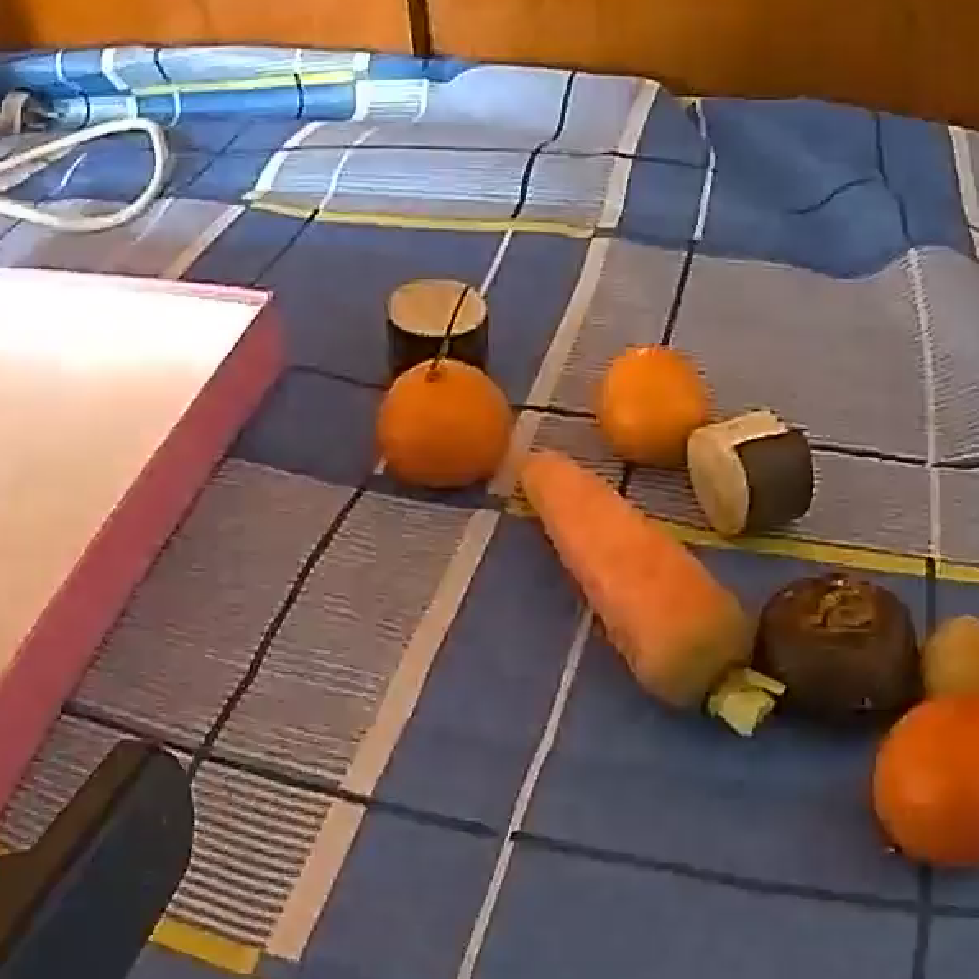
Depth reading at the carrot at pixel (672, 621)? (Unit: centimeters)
The carrot at pixel (672, 621) sits 20.2 cm from the camera.
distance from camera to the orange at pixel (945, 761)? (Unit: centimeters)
Measured from the camera, the orange at pixel (945, 761) is 17.2 cm away.
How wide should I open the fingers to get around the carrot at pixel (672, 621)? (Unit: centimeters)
The breadth of the carrot at pixel (672, 621) is about 2.3 cm.
